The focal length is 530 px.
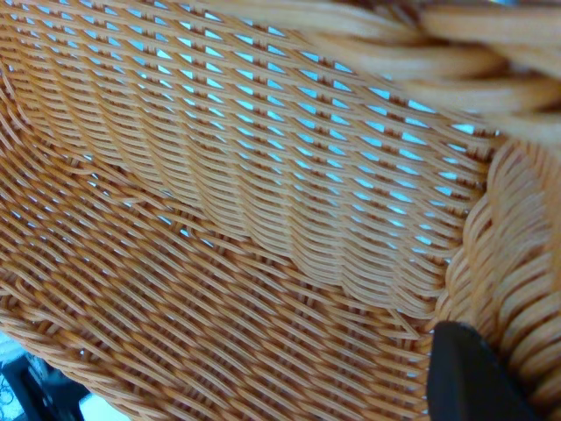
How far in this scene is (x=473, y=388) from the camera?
9.5 centimetres

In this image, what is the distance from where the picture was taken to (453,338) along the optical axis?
0.11 metres

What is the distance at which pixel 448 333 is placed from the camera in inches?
4.54
